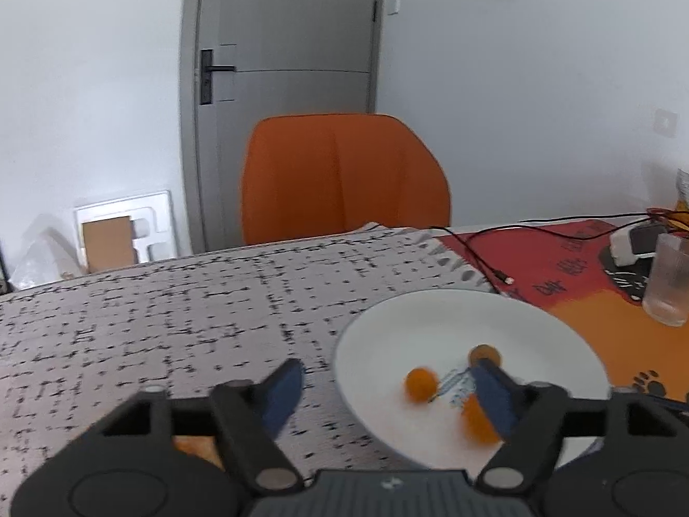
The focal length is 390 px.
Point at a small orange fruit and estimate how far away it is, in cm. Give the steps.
Location: (421, 382)
Edge pixels: (419, 367), (422, 402)
Size in pixels = √((422 − 419)² + (402 − 367)²) = 35 px
Actual size ≈ 2.6 cm
Depth = focal length × actual size / size in pixels = 390 × 2.6 / 35 = 29.0 cm
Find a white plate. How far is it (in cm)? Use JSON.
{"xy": [430, 329], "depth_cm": 33.6}
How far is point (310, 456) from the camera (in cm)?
22.6
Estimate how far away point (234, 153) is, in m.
1.502
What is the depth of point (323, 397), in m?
0.276
